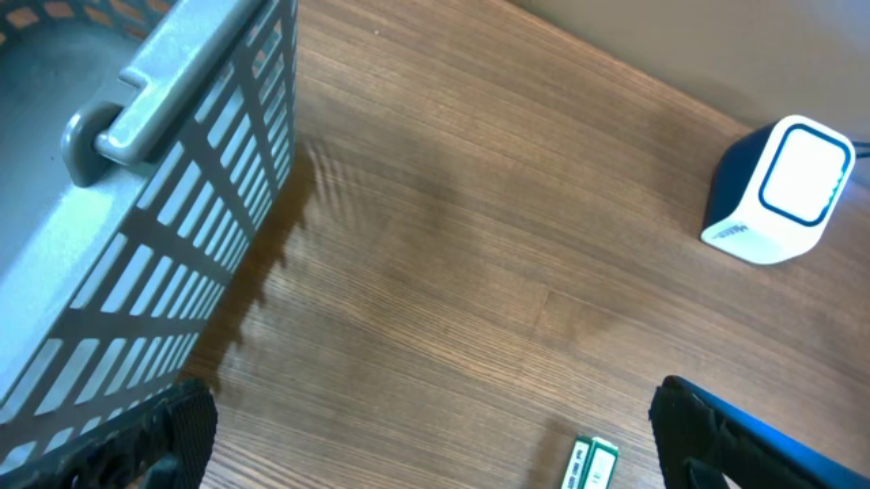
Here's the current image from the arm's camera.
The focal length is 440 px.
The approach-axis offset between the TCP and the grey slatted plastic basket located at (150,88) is 4.3 cm.
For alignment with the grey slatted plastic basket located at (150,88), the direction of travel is left.
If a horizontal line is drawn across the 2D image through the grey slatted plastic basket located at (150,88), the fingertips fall below it.
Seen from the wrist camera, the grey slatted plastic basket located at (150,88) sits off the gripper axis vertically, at 6.0 cm up.
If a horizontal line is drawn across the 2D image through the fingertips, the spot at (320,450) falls below it.
